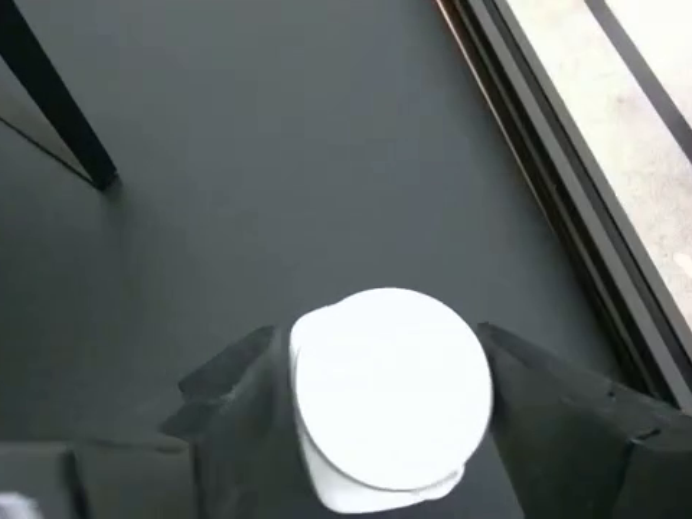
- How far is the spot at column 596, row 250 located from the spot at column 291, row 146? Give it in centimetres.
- 13.5 cm
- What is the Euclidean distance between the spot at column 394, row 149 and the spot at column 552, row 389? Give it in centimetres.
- 15.9 cm
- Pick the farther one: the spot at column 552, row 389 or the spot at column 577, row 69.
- the spot at column 577, row 69
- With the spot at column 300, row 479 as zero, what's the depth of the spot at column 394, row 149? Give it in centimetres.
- 6.0 cm
